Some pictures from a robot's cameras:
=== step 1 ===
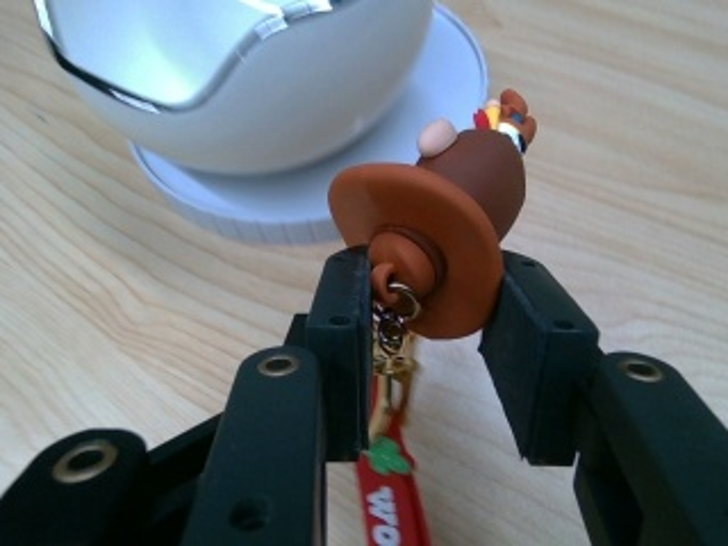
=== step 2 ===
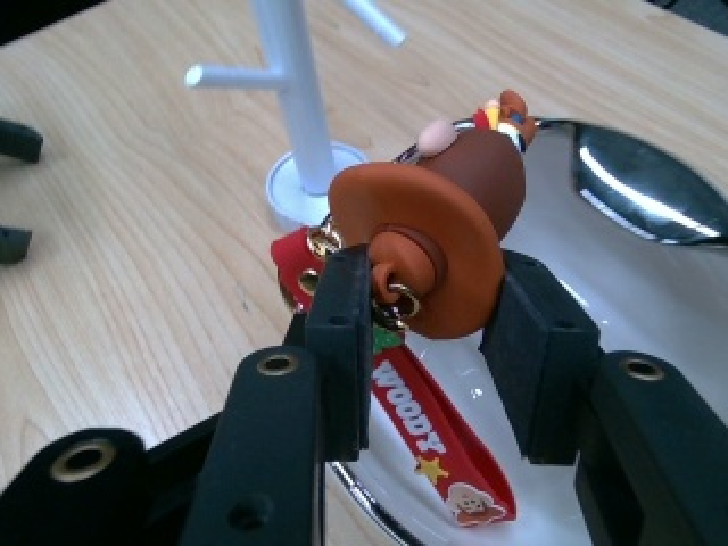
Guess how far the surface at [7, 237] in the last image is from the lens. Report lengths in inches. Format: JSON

{"result_in": 10.3}

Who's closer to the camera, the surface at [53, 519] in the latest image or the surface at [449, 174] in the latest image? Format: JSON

{"result": "surface at [53, 519] in the latest image"}

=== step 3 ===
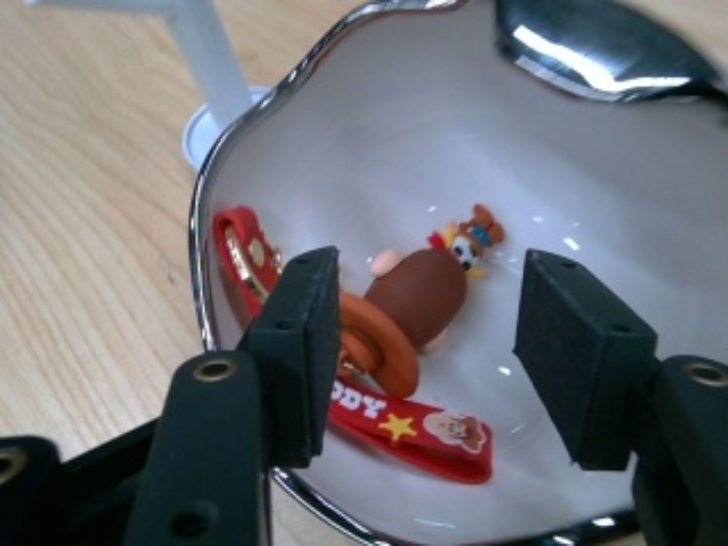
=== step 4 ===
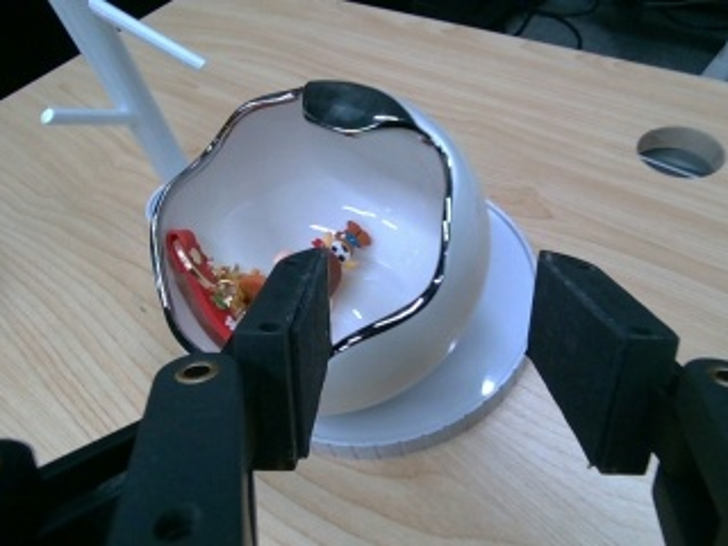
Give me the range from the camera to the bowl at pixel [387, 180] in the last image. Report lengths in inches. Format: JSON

{"result_in": 9.5}

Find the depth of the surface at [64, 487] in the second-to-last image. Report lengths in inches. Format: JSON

{"result_in": 2.5}

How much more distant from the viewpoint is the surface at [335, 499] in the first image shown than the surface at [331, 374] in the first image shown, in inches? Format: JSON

{"result_in": 3.0}

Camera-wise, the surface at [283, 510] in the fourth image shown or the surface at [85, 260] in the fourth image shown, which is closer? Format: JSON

{"result": "surface at [283, 510] in the fourth image shown"}

